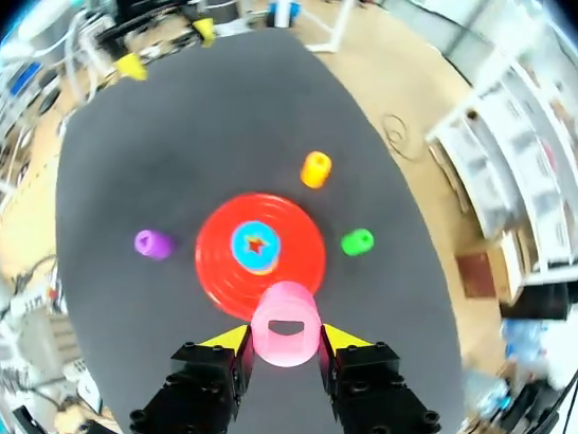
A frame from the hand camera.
Question: Grasp planning: width of the yellow cylinder at pixel (x=317, y=168) (cm)? Answer in a sentence.
Answer: Edge to edge, the yellow cylinder at pixel (x=317, y=168) spans 3.6 cm.

Question: What's the range from the camera to the purple cylinder at pixel (x=151, y=243) (cm)? Answer in a sentence.
Answer: Measured from the camera, the purple cylinder at pixel (x=151, y=243) is 24.0 cm away.

Question: When you look at this photo, can you tell me which of the two, the yellow cylinder at pixel (x=317, y=168) or the pink cylinder at pixel (x=274, y=346), is positioned farther away from the camera that took it? Answer in a sentence.
Answer: Of the yellow cylinder at pixel (x=317, y=168) and the pink cylinder at pixel (x=274, y=346), the more distant from the viewpoint is the yellow cylinder.

